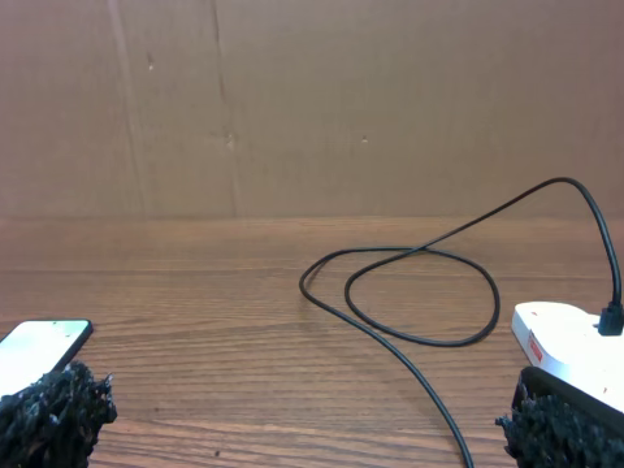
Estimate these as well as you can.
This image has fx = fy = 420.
Input: From which side of the photo should a sideways-moving cover start so that the black connector at pixel [614, 313] stays visible longer than the phone at pixel [35, 350], right or left?
[A] right [B] left
Output: B
Input: Which horizontal direction in the image must a gripper holding the phone at pixel [35, 350] go to deliver it to the black connector at pixel [614, 313], left or right?
[A] right [B] left
Output: A
